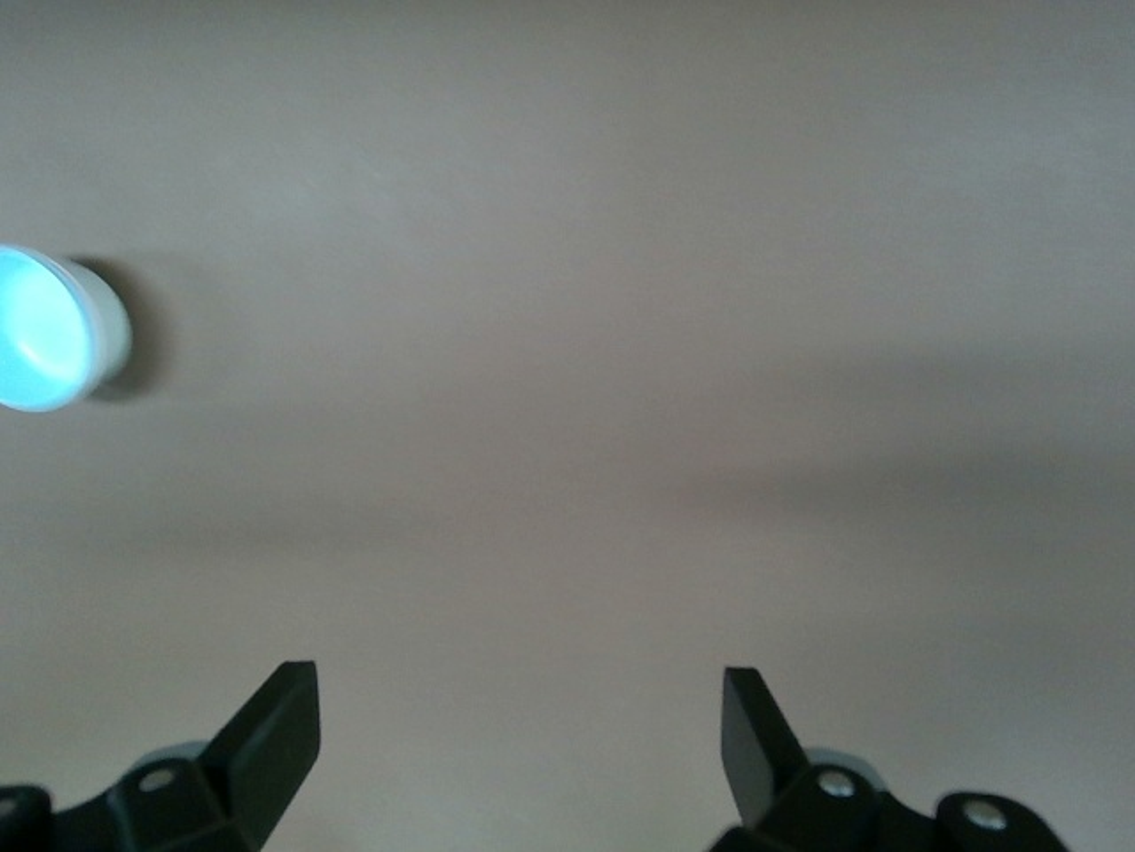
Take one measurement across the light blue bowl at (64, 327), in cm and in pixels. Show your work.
True span ≈ 11.0 cm
Edge pixels: (65, 261), (65, 405)
Apparent span = 405 - 261 = 144 px
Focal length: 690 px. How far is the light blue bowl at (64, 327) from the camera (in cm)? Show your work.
Depth = focal length × true span / apparent span = 690 × 11.0 / 144 = 52.7 cm
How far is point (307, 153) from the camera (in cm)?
51.1
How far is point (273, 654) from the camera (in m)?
0.622
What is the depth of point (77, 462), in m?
0.597
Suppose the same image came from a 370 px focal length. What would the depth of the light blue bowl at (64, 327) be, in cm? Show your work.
Depth = focal length × true span / apparent span = 370 × 11.0 / 144 = 28.3 cm
